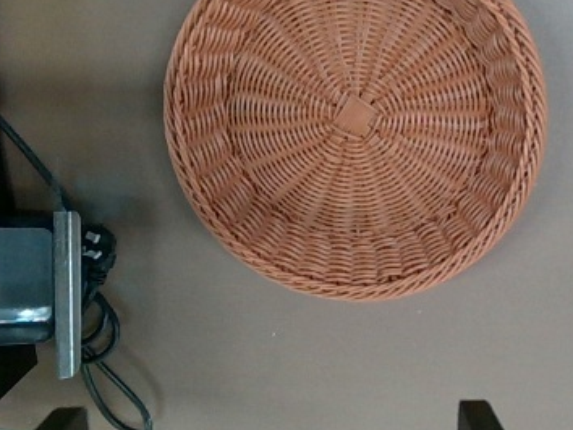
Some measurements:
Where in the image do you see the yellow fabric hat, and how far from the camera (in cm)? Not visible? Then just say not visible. not visible
